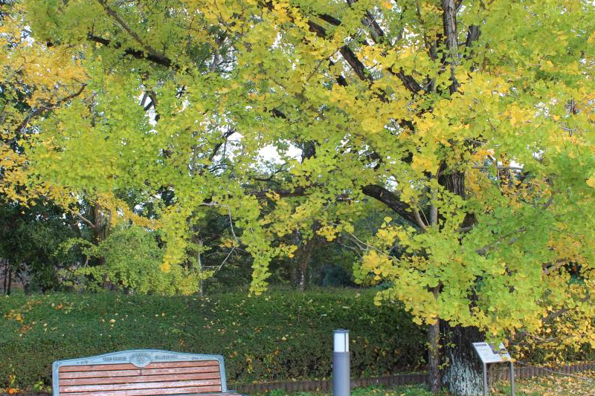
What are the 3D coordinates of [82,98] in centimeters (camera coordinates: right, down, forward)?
(-380, -176, 1056)

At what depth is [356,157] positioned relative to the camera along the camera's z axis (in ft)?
21.7

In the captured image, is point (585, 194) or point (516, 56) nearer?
point (585, 194)

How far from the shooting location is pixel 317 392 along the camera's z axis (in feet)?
24.3

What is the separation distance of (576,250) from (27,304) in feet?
22.2

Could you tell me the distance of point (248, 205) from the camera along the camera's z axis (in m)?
6.17

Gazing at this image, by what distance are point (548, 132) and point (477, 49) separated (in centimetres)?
174

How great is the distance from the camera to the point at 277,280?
76.1 feet

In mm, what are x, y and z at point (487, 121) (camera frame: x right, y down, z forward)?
(1563, -631, 5081)

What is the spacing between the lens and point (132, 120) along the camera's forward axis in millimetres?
6026

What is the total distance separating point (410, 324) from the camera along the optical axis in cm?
834

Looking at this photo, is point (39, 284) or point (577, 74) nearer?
point (577, 74)

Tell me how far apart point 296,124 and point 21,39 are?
22.1 ft

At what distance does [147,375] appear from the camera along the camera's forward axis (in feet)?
19.1

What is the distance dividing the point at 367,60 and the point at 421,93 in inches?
39.2

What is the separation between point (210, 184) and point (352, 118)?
1.63m

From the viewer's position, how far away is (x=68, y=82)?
428 inches

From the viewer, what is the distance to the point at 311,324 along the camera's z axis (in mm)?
7942

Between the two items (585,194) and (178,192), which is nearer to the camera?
(585,194)

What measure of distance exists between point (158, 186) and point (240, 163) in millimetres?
899

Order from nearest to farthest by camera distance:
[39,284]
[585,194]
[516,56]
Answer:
[585,194] < [516,56] < [39,284]

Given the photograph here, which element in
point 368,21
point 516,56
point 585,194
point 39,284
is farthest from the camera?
point 39,284

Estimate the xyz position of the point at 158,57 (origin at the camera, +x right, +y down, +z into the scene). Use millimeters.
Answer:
(-2028, -2054, 8783)
